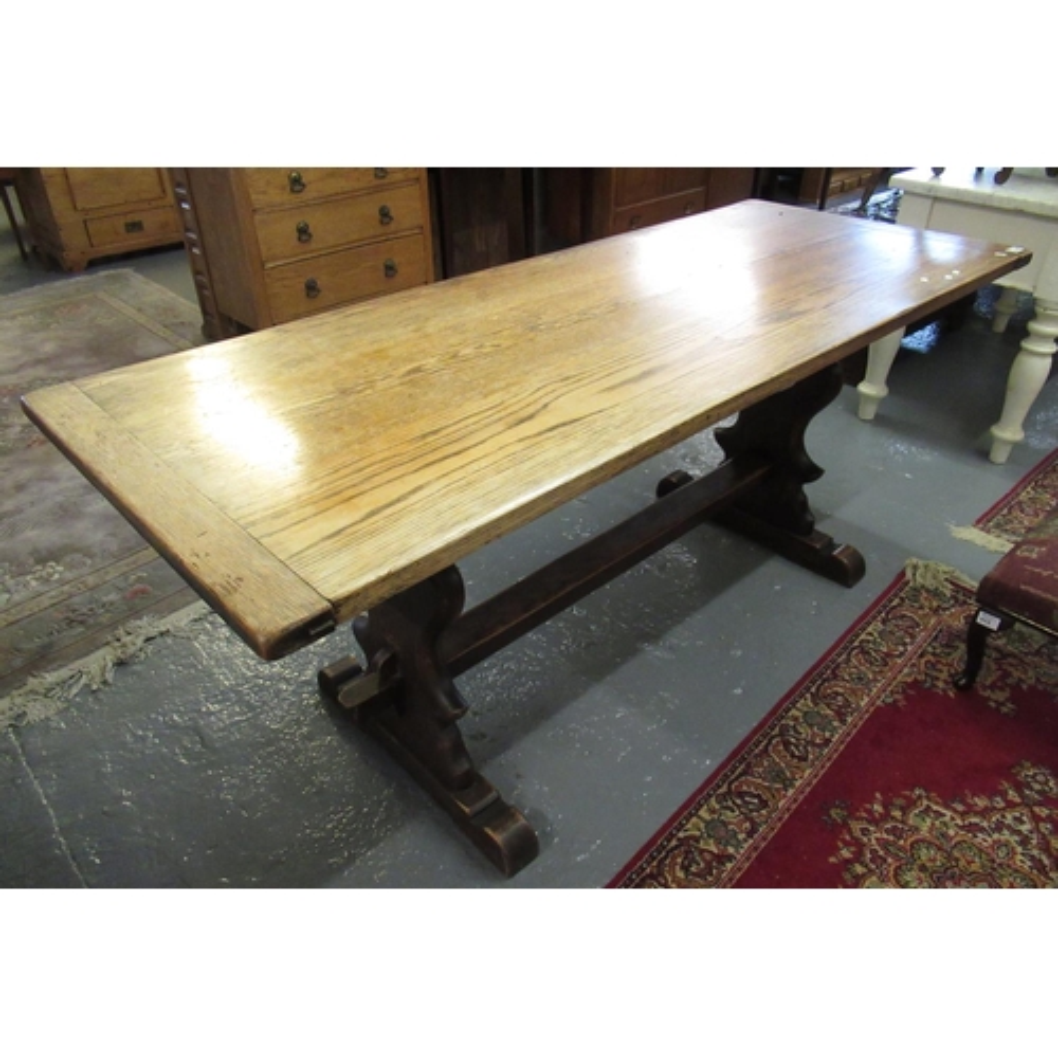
**Question:** The drawer front @ <314, 183> — depth? A rough figure will do.
**Answer:** Depth: 3.9 m.

**Question:** Estimate the camera's range to the cabinet @ <301, 240>. A rough figure will do.
**Answer:** 4.0 m or so.

**Question:** Looking at this photo, what's the depth of the table top plank @ <500, 388>? A rough figure will do.
**Answer:** Maybe 2.3 m.

